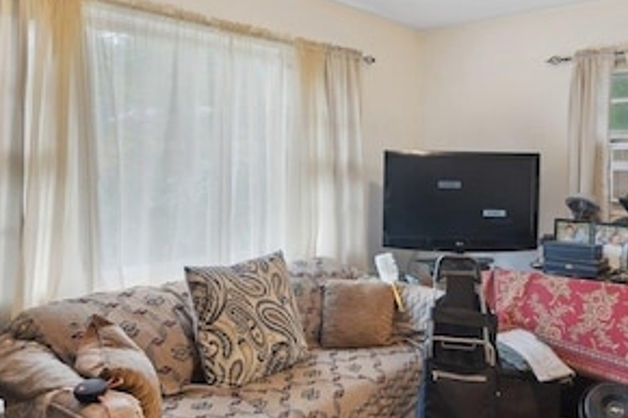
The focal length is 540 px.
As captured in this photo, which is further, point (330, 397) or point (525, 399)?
point (525, 399)

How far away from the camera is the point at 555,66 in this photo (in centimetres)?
366

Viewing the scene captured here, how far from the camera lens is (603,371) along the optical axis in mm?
2798

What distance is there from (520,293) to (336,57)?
1.93 meters

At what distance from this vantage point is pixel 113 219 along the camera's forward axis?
274 cm

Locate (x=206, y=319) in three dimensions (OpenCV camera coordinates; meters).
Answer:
(-0.48, 0.50, 2.58)

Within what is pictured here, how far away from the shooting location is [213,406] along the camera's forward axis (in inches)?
90.2

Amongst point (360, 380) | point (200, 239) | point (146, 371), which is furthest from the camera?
point (200, 239)

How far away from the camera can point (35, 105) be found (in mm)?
2407

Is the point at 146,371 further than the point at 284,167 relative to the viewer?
No

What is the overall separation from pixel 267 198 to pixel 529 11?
2328 millimetres

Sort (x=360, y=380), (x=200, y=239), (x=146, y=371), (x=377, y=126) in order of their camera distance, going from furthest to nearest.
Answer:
(x=377, y=126) > (x=200, y=239) > (x=360, y=380) > (x=146, y=371)

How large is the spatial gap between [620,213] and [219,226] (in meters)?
2.54

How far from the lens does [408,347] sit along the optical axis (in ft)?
9.79

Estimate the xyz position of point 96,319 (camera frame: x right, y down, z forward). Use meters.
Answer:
(-0.84, 0.43, 2.24)

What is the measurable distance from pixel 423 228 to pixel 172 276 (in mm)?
1630

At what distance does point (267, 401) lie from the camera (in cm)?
233

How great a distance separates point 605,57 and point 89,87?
3.07 m

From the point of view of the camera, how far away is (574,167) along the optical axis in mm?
3498

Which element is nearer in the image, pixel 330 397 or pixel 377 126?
pixel 330 397

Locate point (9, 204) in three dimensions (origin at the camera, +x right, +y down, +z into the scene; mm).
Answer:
(-1246, -25, 2374)

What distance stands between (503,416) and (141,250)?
6.77ft

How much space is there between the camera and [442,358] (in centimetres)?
254
